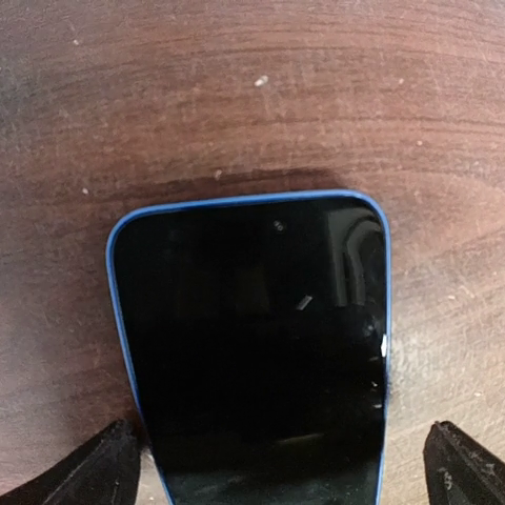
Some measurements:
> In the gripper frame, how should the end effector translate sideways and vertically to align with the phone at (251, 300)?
0.008 metres to the left, then 0.043 metres up
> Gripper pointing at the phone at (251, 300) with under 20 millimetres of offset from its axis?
no
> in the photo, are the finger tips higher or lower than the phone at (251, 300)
lower
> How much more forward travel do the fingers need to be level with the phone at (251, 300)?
0.012 metres
